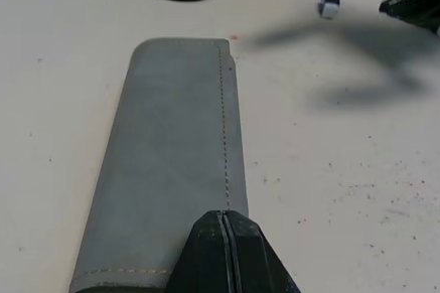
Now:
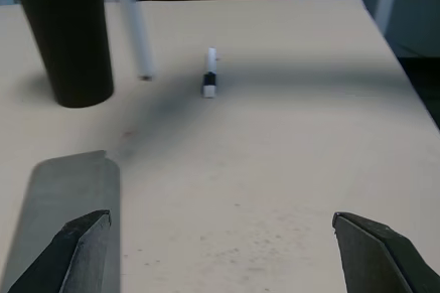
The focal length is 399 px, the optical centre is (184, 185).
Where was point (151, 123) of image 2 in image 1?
[260, 32]
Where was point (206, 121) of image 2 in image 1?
[325, 42]
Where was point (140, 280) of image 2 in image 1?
[259, 195]
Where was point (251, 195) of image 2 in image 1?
[385, 131]
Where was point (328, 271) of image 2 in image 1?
out of view
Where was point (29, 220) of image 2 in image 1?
[139, 97]
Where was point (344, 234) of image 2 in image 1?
on the gripper
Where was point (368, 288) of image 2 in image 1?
on the gripper
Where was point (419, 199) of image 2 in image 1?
out of view
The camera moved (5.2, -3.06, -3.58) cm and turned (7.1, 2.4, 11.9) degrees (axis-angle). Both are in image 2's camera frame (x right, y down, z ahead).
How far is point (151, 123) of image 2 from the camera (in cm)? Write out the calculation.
Match in image 1: (260, 32)
Lens distortion: small
With the camera's turn undone = (260, 32) rotated by (-7.1, -2.4, -11.9) degrees = (214, 77)
Disparity in x = 214 − 151 = 63 px
Pixels from centre = 214 − 184 = 30 px
Depth = (focal length × move right − pixels from centre × move ahead) ÷ disparity = (399 × 5.2 − 30 × (-3.58)) ÷ 63 = (2074.8 − (-107.4)) ÷ 63 = 2182.2 ÷ 63 = 34.6 cm
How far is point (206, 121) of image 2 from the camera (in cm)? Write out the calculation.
Match in image 1: (325, 42)
Lens distortion: small
With the camera's turn undone = (325, 42) rotated by (-7.1, -2.4, -11.9) degrees = (276, 74)
Disparity in x = 276 − 206 = 70 px
Pixels from centre = 276 − 184 = 92 px
Depth = (focal length × move right − pixels from centre × move ahead) ÷ disparity = (399 × 5.2 − 92 × (-3.58)) ÷ 70 = (2074.8 − (-329.36)) ÷ 70 = 2404.16 ÷ 70 = 34.3 cm
